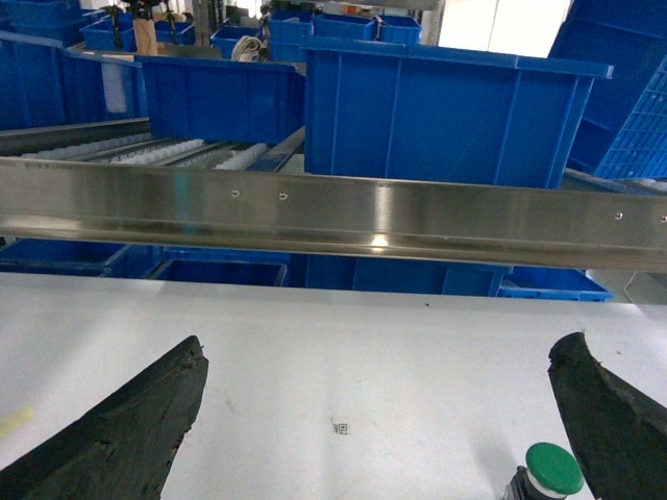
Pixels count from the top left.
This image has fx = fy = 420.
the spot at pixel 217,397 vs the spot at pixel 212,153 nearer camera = the spot at pixel 217,397
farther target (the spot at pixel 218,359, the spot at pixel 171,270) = the spot at pixel 171,270
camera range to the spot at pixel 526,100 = 0.466 m
